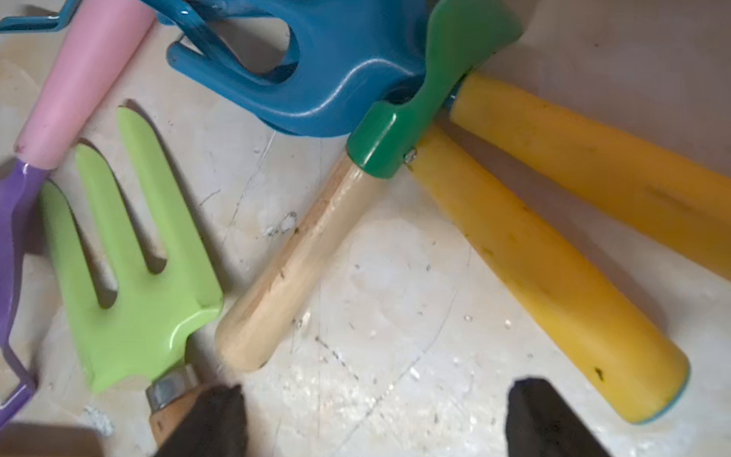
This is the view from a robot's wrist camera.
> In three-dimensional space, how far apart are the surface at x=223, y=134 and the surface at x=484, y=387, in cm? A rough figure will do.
about 13 centimeters
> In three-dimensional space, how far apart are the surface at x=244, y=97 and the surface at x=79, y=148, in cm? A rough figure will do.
about 10 centimeters
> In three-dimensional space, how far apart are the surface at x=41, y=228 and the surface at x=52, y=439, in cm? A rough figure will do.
about 9 centimeters
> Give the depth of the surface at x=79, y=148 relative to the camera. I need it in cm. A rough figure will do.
about 22 centimeters
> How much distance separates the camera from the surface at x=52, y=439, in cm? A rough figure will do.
about 24 centimeters
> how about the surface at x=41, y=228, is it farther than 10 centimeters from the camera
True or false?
true
